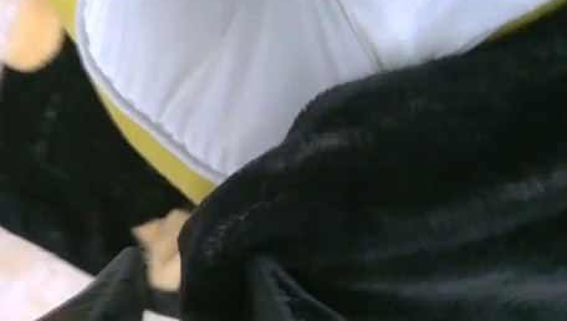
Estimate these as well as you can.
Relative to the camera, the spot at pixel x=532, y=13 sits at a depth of 163 millimetres.
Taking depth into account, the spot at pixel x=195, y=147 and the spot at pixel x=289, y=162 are 51 millimetres apart.
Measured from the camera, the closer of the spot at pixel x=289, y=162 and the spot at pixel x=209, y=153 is the spot at pixel x=289, y=162.
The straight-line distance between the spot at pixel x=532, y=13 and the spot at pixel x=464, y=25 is 18 millimetres.
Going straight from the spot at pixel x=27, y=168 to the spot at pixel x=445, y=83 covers 213 millimetres.
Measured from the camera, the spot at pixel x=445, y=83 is 154 millimetres away.
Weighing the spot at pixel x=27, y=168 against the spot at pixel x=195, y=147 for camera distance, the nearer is the spot at pixel x=195, y=147.
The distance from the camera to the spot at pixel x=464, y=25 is 166 millimetres.
